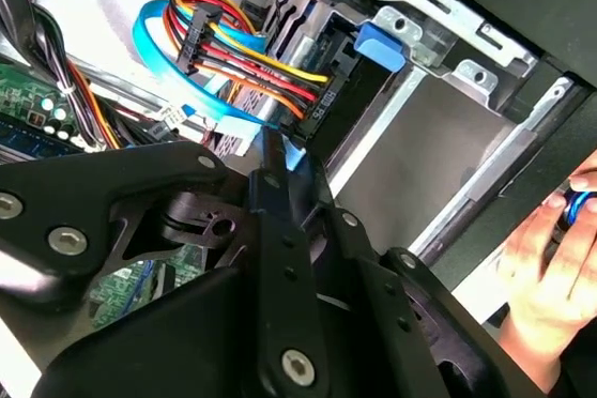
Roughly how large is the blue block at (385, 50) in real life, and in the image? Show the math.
Physical span ≈ 1.8 cm
Endpoints: (358, 34), (405, 62)
Apparent span = √((405 - 358)² + (62 - 34)²) = 55 px
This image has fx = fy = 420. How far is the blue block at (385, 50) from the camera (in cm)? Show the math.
Depth = focal length × physical span / apparent span = 420 × 1.8 / 55 = 13.7 cm
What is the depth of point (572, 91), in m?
0.139
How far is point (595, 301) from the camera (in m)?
0.337
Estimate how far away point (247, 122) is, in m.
0.153
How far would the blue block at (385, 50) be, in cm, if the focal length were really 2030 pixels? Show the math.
Depth = focal length × physical span / apparent span = 2030 × 1.8 / 55 = 66.4 cm
